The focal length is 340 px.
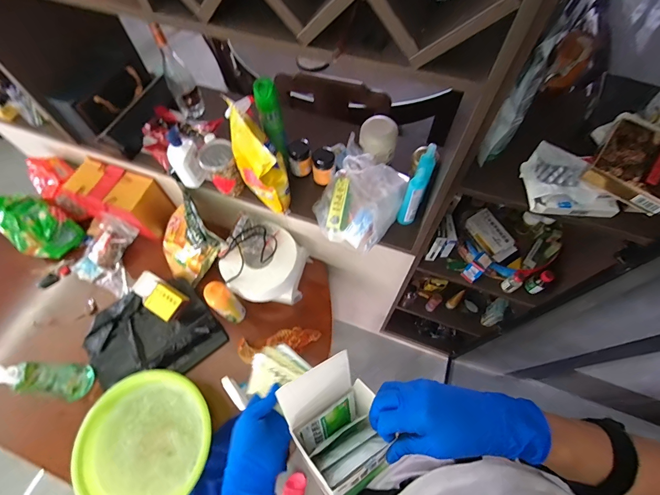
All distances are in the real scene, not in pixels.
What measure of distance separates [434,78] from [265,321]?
864 millimetres

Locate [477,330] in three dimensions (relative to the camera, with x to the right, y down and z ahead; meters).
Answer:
(0.562, 0.314, 1.281)

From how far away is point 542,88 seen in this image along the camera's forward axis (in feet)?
2.343

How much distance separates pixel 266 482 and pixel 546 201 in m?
0.614

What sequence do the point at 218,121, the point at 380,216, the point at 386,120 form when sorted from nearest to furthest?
the point at 380,216, the point at 386,120, the point at 218,121

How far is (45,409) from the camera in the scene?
989 millimetres

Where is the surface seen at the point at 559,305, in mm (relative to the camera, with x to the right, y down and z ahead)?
(605, 154, 889)

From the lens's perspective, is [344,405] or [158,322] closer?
[344,405]

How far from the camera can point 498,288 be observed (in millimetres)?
950

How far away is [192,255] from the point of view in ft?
3.437

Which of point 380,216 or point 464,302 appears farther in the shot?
point 464,302

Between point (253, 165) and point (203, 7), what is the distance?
333 millimetres

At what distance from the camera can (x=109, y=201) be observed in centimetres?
104.8

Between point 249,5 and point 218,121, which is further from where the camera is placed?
point 218,121

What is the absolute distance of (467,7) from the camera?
44.7cm

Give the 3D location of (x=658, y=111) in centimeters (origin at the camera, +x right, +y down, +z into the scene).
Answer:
(57.6, -23.8, 59.1)

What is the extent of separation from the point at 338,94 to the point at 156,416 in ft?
3.770

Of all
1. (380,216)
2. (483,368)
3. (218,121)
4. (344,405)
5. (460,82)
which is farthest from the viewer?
(483,368)

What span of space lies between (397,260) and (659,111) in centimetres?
72.8

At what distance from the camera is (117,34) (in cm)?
111.1

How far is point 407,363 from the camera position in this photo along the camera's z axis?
5.497 feet

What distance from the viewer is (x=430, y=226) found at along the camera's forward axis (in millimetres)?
794

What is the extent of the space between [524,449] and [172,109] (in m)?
1.215
